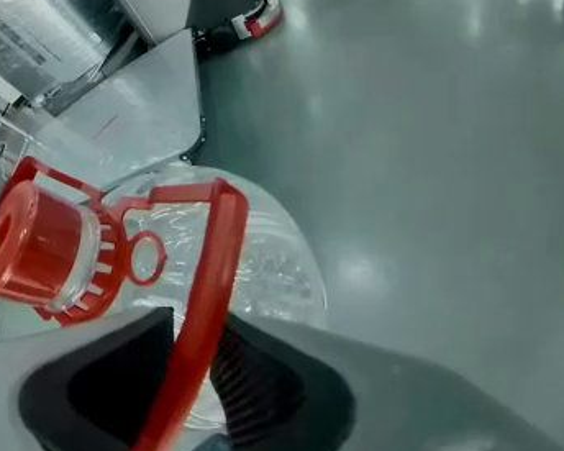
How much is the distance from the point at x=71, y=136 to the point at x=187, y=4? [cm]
About 70.2cm, straight-line.
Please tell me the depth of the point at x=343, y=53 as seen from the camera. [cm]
Its depth is about 75.2cm.
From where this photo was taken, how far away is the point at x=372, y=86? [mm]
Depth: 684mm.
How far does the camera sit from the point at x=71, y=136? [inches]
27.3in from the camera.
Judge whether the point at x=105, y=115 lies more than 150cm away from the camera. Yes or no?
No
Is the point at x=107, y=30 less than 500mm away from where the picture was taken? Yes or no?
No
